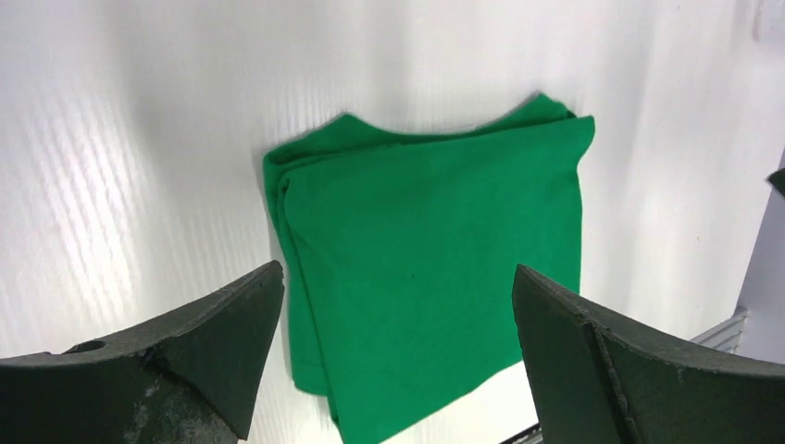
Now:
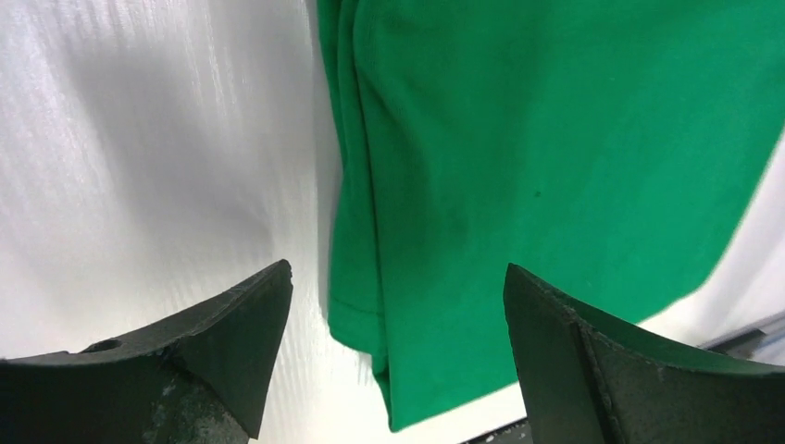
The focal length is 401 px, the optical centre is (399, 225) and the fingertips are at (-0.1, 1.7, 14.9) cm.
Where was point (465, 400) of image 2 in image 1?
[399, 428]
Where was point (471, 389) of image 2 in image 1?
[402, 419]
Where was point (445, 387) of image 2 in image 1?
[380, 417]
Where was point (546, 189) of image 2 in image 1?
[418, 271]
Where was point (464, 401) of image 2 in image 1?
[399, 430]
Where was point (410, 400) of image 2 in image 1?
[355, 431]
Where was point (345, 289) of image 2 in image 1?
[299, 351]
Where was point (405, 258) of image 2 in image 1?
[332, 325]
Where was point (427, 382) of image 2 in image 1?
[365, 414]
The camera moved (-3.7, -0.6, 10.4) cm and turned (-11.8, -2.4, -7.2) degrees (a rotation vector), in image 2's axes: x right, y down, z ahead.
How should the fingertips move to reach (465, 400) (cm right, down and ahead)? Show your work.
Match in image 1: (399, 428)
Lens distortion: small
Without the rotation = (399, 428) rotated by (11.8, 2.4, 7.2) degrees = (397, 333)
Shift in x = 397 - 465 = -68 px
Pixels from centre = 397 - 399 = -2 px
Depth = (focal length * move right - pixels from centre * move ahead) / shift = (401 * (-3.7) - (-2) * 10.4) / (-68) = (-1483.7 - (-20.8)) / (-68) = -1462.9 / (-68) = 21.5 cm
Right of the camera = (x - centre x) * depth / focal length = (465 - 399) * 21.5 / 401 = 3.5 cm
Down from the camera = (y - centre y) * depth / focal length = (400 - 225) * 21.5 / 401 = 9.4 cm
From the fingertips = (right, down, depth) - fingertips = (3.5, 9.4, 21.5) - (-0.1, 1.7, 14.9) = (3.6, 7.7, 6.6) cm
Between the fingers? no
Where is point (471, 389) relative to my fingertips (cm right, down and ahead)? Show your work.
Match in image 1: (402, 419)
Lens distortion: small
Without the rotation = (402, 419) rotated by (11.8, 2.4, 7.2) degrees = (400, 325)
Shift in x = 400 - 471 = -71 px
Pixels from centre = 400 - 399 = 1 px
Depth = (focal length * move right - pixels from centre * move ahead) / shift = (401 * (-3.7) - 1 * 10.4) / (-71) = (-1483.7 - 10.4) / (-71) = -1494.1 / (-71) = 21.0 cm
Right of the camera = (x - centre x) * depth / focal length = (471 - 399) * 21.0 / 401 = 3.8 cm
Down from the camera = (y - centre y) * depth / focal length = (389 - 225) * 21.0 / 401 = 8.6 cm
From the fingertips = (right, down, depth) - fingertips = (3.8, 8.6, 21.0) - (-0.1, 1.7, 14.9) = (3.9, 6.9, 6.1) cm
Between the fingers? no
